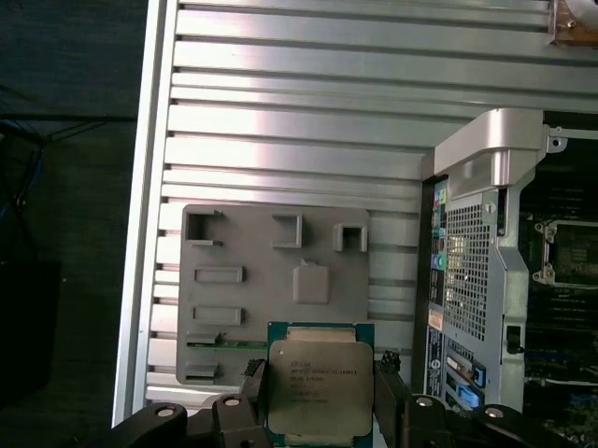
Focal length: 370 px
**Question:** Point (29, 129) vs point (184, 378): is the first one nearer the camera?
A: No
B: Yes
**Answer:** A: No

**Question:** depth check: point (433, 270) beyond point (110, 277)?
A: Yes
B: No
**Answer:** B: No

**Question:** Which is the far one, point (319, 194) or point (86, 261)?
A: point (319, 194)
B: point (86, 261)
**Answer:** B: point (86, 261)

**Question:** distance camera point (547, 250)
A: 10.3 centimeters
B: 40.7 centimeters
C: 20.5 centimeters
**Answer:** B: 40.7 centimeters

**Question:** Could you tell me how far apart point (547, 250) and point (110, 277) really are?
A: 44.0 centimeters
B: 74.6 centimeters
C: 126.5 centimeters
D: 214.4 centimeters
**Answer:** C: 126.5 centimeters

